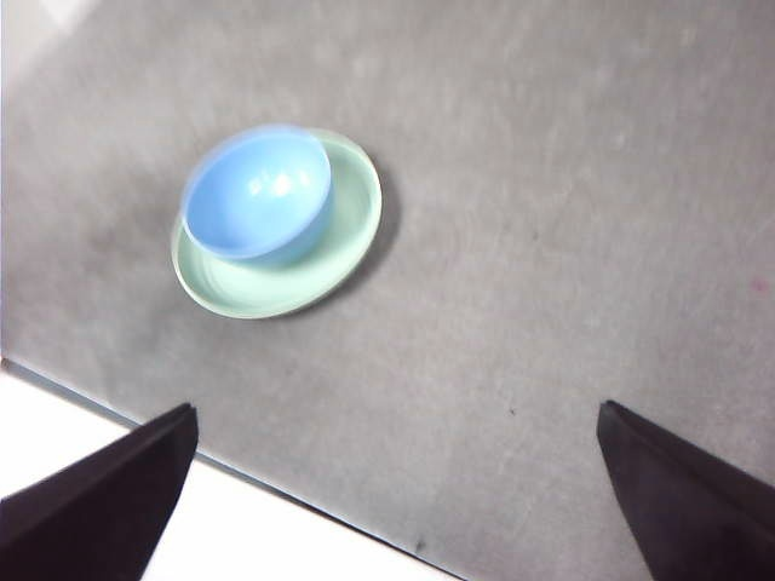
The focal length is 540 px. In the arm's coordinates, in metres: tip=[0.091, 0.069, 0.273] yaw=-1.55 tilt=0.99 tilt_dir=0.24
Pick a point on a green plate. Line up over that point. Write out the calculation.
Green plate: pixel (240, 291)
Spot straight below the gripper: (525, 566)
Error right in the picture ≈ -0.225 m
Error up in the picture ≈ 0.226 m
Picture right, in the arm's axes = (cos(yaw), sin(yaw)) = (cos(-1.55), sin(-1.55)) = (0.021, -1.000)
Picture up, in the arm's axes = (-sin(yaw), cos(yaw)) = (1.000, 0.021)
Move = error right · picture right + error up · picture up = -0.225 · (0.021, -1.000) + 0.226 · (1.000, 0.021) = (0.221, 0.230) m
Goal = tip + move = (0.091, 0.069) + (0.221, 0.230) = (0.312, 0.299) m
Distance to move = √(0.221² + 0.230²) = 0.319 m
Lined up before the move (within 0.02 m)? 0.319 ≥ 0.02, so no
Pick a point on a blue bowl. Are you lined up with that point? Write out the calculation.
Blue bowl: pixel (259, 196)
Spot straight below the gripper: (525, 566)
Error right in the picture ≈ -0.207 m
Error up in the picture ≈ 0.314 m
Picture right, in the arm's axes = (cos(yaw), sin(yaw)) = (cos(-1.55), sin(-1.55)) = (0.021, -1.000)
Picture up, in the arm's axes = (-sin(yaw), cos(yaw)) = (1.000, 0.021)
Move = error right · picture right + error up · picture up = -0.207 · (0.021, -1.000) + 0.314 · (1.000, 0.021) = (0.310, 0.214) m
Goal = tip + move = (0.091, 0.069) + (0.310, 0.214) = (0.401, 0.283) m
Distance to move = √(0.310² + 0.214²) = 0.377 m
Lined up (within 0.02 m)? 0.377 ≥ 0.02, so no
